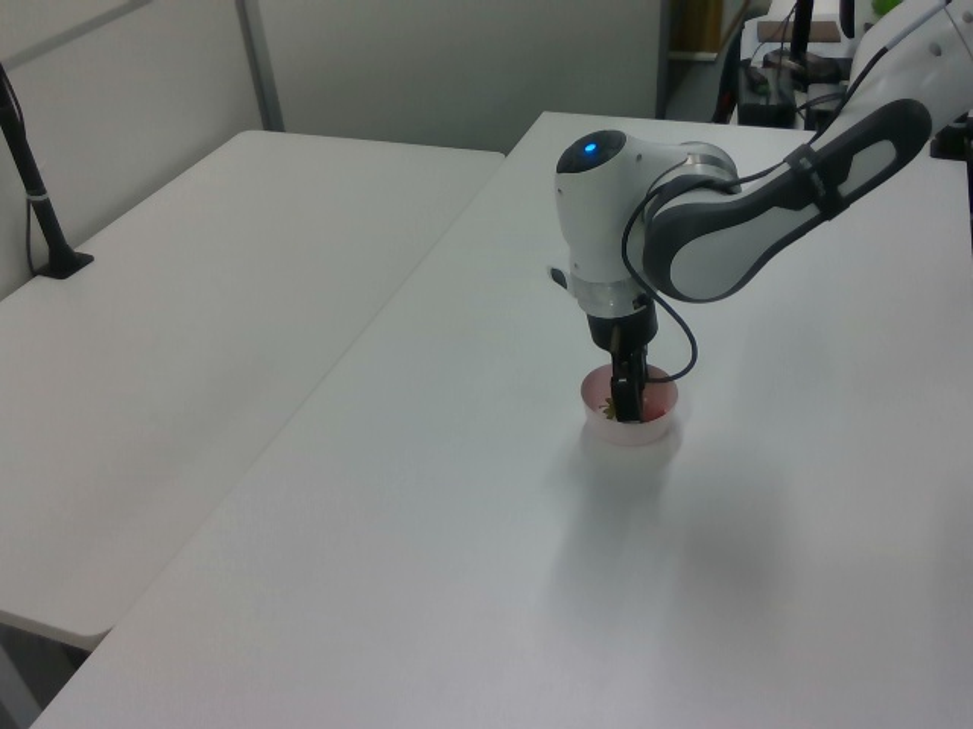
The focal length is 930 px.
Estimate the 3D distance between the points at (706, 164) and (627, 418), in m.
0.292
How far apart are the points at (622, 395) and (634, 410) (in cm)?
2.4
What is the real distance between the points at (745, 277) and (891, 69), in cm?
20.4
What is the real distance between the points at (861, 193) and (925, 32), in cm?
13.5
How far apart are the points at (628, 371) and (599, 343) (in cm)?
4.3
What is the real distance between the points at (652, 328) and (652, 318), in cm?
1.3
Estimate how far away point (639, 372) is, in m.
1.025
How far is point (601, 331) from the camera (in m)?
0.988
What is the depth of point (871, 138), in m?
0.758
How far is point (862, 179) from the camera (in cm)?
77.6
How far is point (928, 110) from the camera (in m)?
0.760
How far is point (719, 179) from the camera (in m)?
0.849
